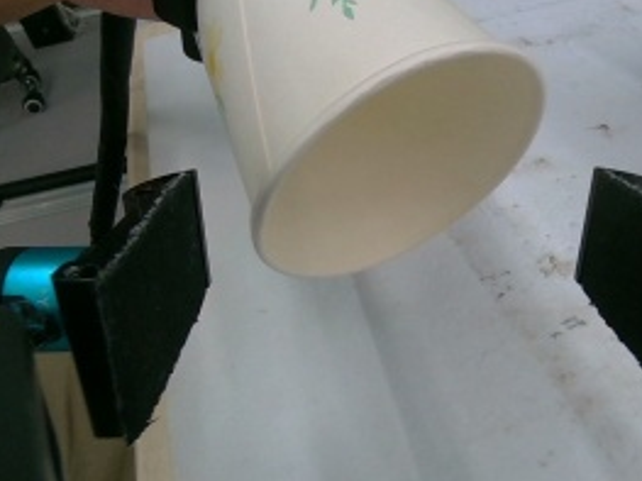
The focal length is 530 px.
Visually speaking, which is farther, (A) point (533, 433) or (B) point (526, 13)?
(B) point (526, 13)

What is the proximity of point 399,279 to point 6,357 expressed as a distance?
19.0cm

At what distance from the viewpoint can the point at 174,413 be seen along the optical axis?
8.18 inches

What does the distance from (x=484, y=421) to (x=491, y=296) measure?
5.7 centimetres

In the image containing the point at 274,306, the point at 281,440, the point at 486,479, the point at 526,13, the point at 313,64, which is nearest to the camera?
the point at 313,64

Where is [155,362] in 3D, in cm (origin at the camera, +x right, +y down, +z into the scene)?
(-2.6, 1.9, 8.4)

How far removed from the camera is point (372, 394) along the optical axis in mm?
200

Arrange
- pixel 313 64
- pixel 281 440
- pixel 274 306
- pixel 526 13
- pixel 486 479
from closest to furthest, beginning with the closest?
pixel 313 64 < pixel 486 479 < pixel 281 440 < pixel 274 306 < pixel 526 13

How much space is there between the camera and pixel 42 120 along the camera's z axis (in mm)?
1825

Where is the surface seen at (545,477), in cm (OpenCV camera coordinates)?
(7.3, 7.7, 16.9)

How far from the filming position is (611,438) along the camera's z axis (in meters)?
0.174

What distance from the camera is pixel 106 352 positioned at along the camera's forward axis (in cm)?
7.2

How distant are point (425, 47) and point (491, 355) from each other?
0.144 metres

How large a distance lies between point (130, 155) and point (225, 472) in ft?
0.745

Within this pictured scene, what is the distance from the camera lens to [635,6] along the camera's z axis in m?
0.403

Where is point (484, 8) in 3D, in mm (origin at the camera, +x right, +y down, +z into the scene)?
(138, -195, 435)

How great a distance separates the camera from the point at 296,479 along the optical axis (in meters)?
0.182

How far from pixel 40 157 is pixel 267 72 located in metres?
1.773

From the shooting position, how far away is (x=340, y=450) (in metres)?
0.187

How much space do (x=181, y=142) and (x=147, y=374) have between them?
28.5cm

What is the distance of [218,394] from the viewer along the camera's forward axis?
21.1 centimetres

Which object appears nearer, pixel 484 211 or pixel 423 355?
pixel 423 355

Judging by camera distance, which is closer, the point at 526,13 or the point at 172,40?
the point at 526,13
